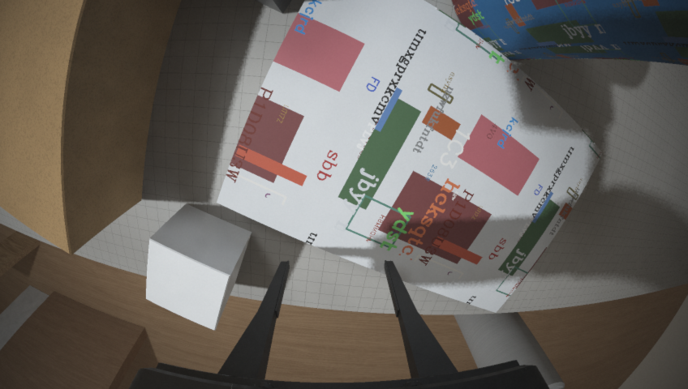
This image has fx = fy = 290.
Behind the box @ (x=77, y=110), at a greater camera distance, sits pixel (x=352, y=14), by 3.2 centimetres.
distance from the book @ (x=409, y=149) to the box @ (x=77, y=110) is roughly 13.7 centimetres
Relative to pixel (x=492, y=244), pixel (x=143, y=348) is further back by 117.1 centimetres.
